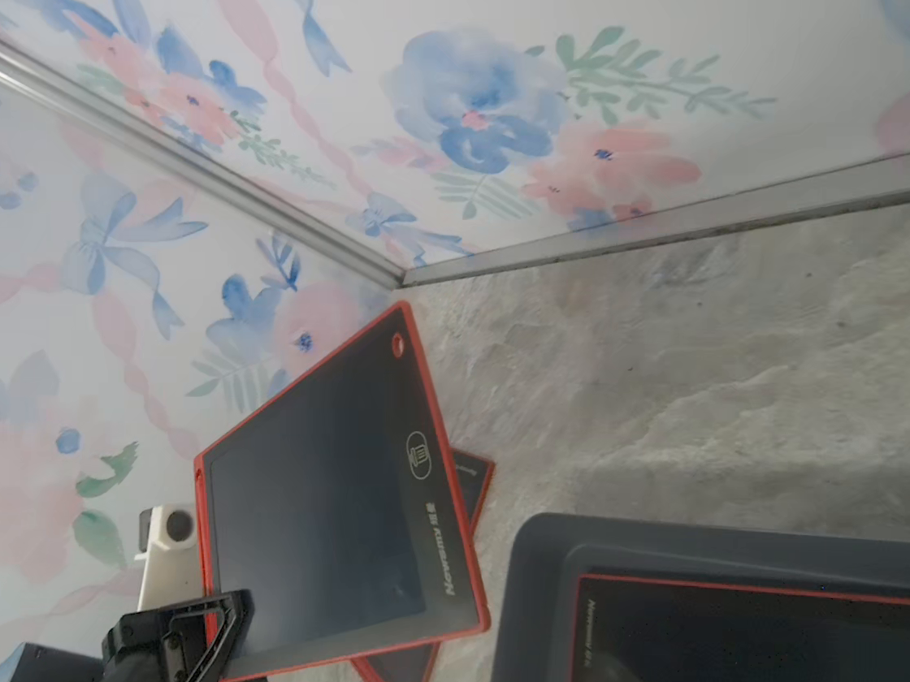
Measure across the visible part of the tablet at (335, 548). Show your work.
Real span ≈ 14.6 cm
Opposite edges: (301, 376), (357, 655)
Span in the image = √((357 − 301)² + (655 − 376)²) = 285 px
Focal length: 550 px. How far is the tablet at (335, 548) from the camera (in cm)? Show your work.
Distance = focal length × real span / span in the image = 550 × 14.6 / 285 = 28.2 cm
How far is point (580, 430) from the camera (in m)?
0.387
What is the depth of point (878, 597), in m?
0.226
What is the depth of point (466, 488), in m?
0.473
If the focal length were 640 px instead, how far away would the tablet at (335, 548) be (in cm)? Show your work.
Distance = focal length × real span / span in the image = 640 × 14.6 / 285 = 32.8 cm
